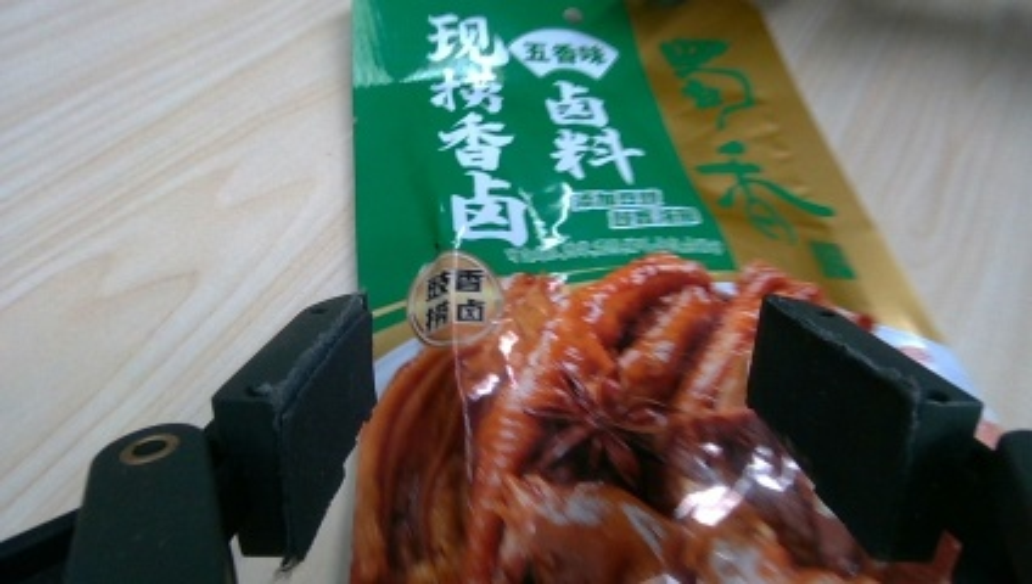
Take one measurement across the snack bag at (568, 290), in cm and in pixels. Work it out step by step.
Actual size: about 16.1 cm
Endpoints: (368, 290), (909, 290)
Size in pixels = 909 - 368 = 541 px
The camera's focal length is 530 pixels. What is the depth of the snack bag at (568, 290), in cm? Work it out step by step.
Distance = focal length * actual size / size in pixels = 530 * 16.1 / 541 = 15.8 cm
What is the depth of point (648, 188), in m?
0.16
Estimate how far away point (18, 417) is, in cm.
11.8
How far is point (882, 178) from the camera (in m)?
0.19
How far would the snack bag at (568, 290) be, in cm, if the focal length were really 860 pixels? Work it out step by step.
Distance = focal length * actual size / size in pixels = 860 * 16.1 / 541 = 25.6 cm
